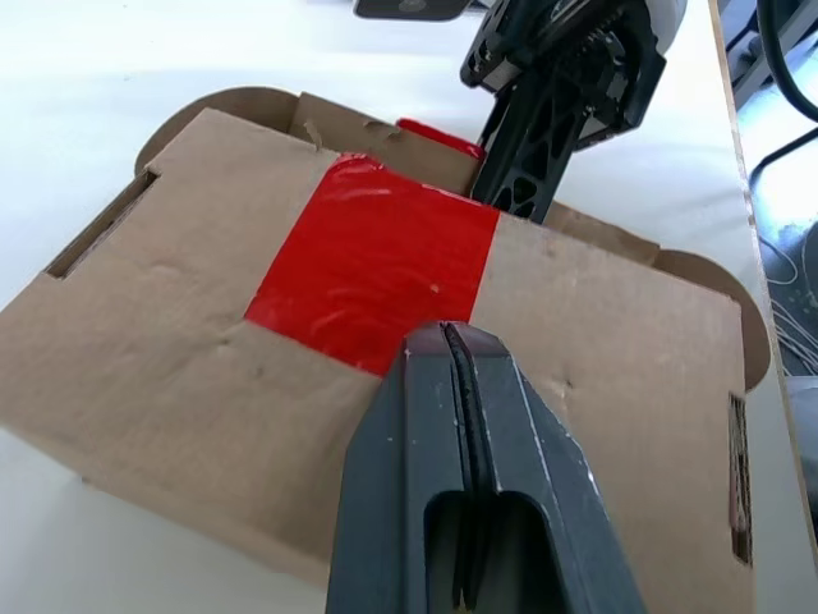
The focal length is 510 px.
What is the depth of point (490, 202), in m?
0.142
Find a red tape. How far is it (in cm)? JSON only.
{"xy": [371, 264], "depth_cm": 11.5}
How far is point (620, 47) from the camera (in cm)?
14.7
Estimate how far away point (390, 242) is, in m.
0.118
